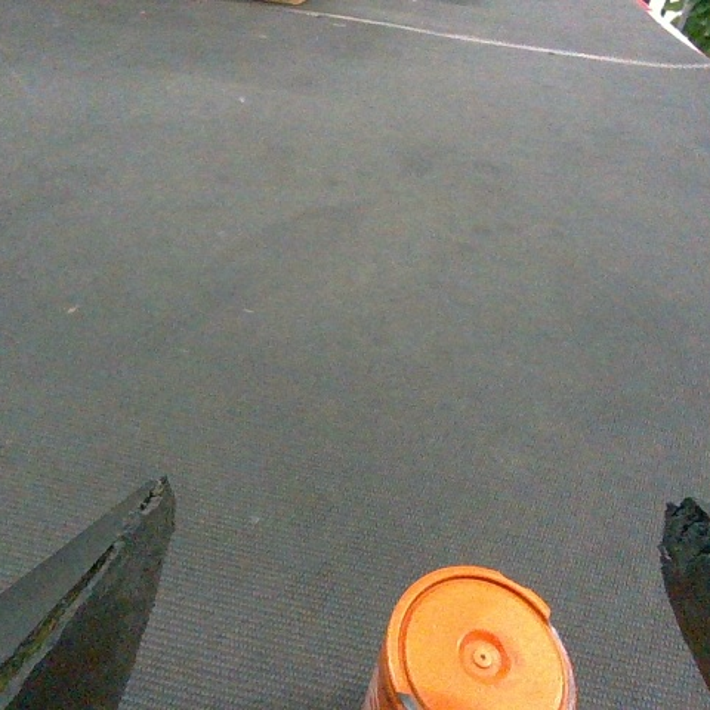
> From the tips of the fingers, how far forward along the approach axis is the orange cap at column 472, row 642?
Looks like 0.009 meters.
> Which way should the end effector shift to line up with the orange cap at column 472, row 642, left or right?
My answer: right.
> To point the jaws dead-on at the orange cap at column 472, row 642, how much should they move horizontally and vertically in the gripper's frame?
You'd move 0.022 meters to the right and 0.053 meters down.
